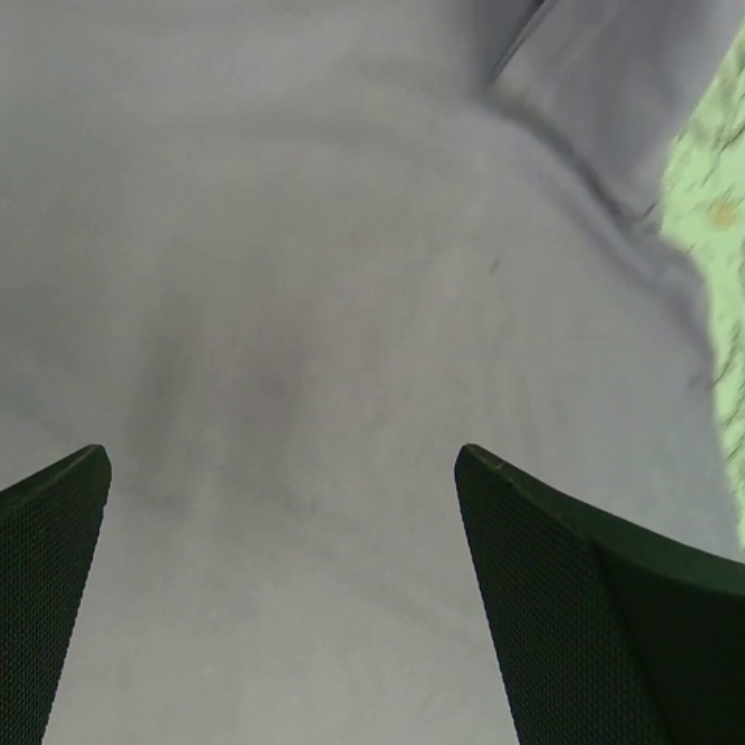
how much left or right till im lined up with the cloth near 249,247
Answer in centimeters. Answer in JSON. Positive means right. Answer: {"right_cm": -1.4}
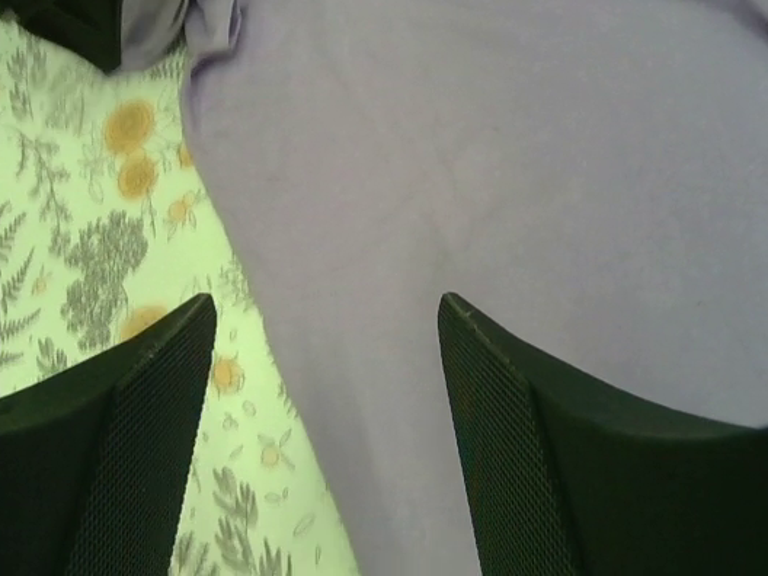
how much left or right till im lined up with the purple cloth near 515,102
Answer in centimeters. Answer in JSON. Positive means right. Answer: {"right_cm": 9.7}
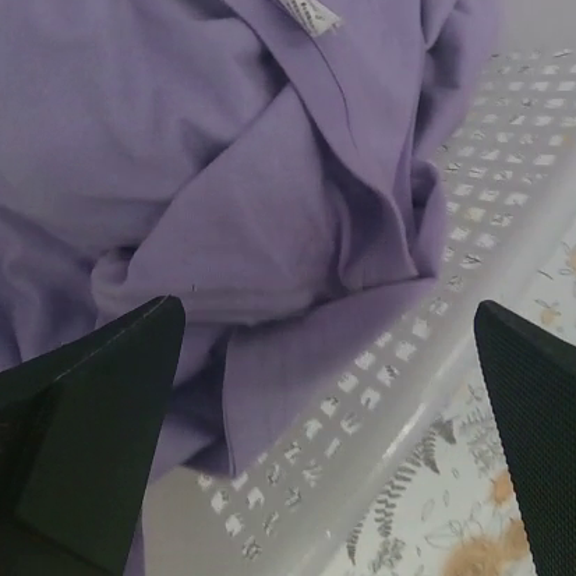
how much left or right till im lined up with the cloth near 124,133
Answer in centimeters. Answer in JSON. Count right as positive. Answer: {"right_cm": -6.2}
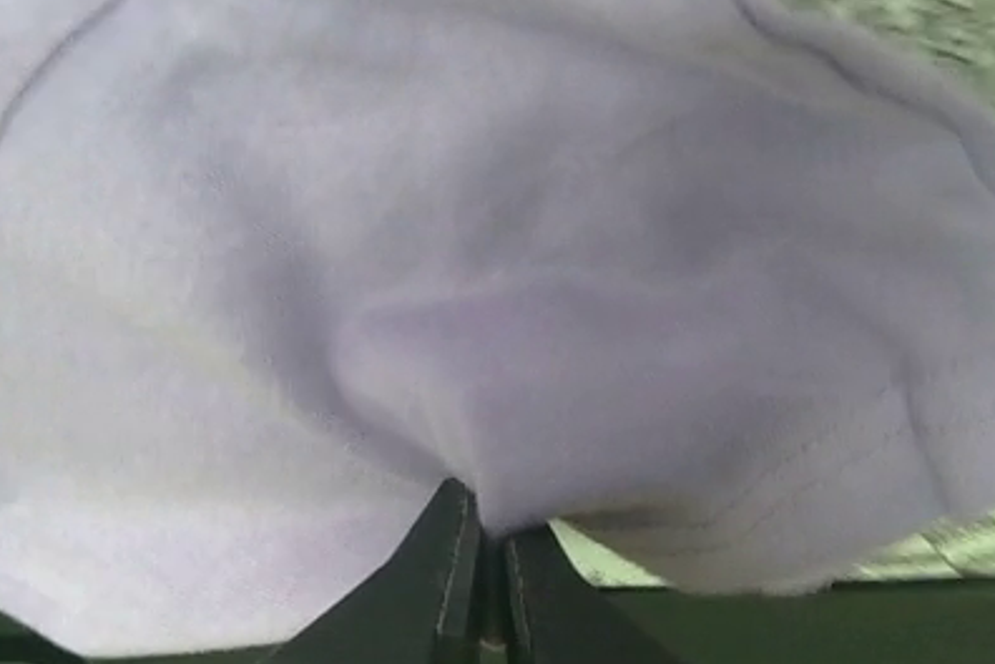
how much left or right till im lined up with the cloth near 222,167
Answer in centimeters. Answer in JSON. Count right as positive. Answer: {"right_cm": -3.7}
